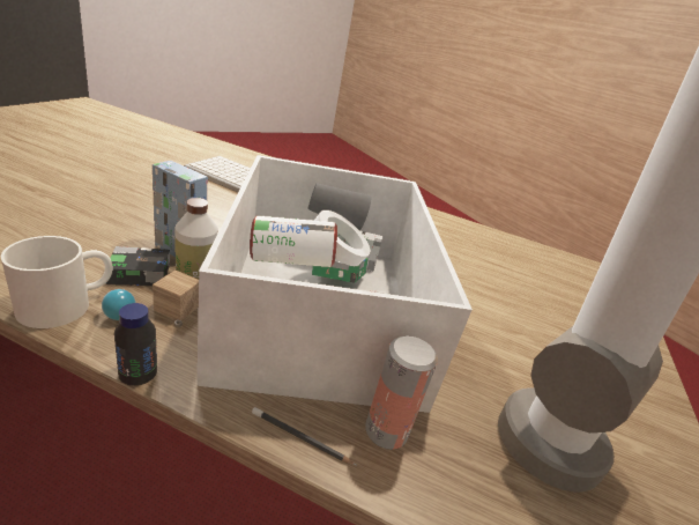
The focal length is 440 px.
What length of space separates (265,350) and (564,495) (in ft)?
1.256

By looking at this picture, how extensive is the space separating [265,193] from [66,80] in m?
1.062

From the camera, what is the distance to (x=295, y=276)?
0.785m

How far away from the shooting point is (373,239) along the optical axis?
82.0 cm

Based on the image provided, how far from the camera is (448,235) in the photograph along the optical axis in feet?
3.522

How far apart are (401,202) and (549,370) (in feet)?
1.467

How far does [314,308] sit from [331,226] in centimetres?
17.7

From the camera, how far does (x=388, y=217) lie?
0.866 meters

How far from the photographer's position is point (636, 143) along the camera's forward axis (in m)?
2.323

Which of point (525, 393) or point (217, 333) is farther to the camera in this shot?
point (525, 393)

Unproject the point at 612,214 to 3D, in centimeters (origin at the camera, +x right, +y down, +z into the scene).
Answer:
(146.6, -26.8, 247.0)

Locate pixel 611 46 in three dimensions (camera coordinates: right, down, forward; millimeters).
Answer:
(1391, -1145, 2345)

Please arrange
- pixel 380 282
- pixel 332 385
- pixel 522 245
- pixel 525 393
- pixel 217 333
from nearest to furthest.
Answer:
pixel 217 333
pixel 332 385
pixel 525 393
pixel 380 282
pixel 522 245

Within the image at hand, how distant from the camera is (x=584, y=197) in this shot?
258.4 cm

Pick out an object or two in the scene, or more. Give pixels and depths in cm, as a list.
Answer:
- cube (176,295): 61.2 cm
- pencil (302,436): 50.3 cm
- ball (116,302): 58.9 cm

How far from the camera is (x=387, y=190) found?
2.743 ft

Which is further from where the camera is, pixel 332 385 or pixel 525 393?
pixel 525 393

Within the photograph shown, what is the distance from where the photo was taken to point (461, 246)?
103.1cm
